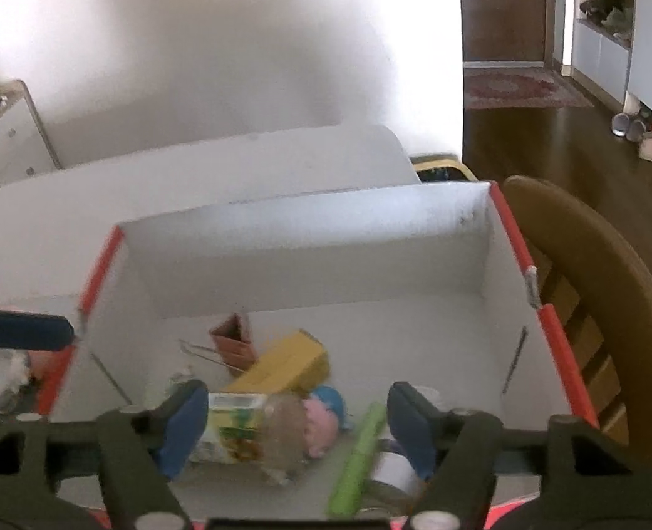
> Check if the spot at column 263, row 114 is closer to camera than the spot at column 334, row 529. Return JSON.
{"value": false}
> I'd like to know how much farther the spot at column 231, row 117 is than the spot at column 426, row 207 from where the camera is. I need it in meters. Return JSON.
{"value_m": 0.961}
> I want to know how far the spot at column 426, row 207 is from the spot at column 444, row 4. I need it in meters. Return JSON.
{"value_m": 1.025}
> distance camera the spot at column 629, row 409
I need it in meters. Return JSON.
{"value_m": 0.298}
